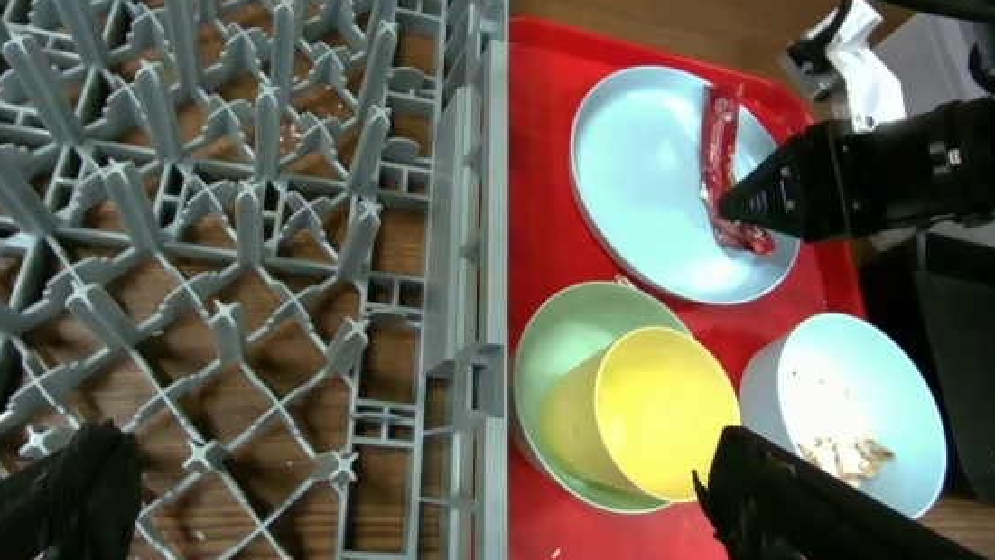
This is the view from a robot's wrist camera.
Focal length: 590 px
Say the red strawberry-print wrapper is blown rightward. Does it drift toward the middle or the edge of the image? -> the edge
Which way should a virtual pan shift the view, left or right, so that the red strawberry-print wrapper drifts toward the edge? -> left
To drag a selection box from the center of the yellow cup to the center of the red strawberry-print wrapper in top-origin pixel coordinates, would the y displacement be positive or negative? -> negative
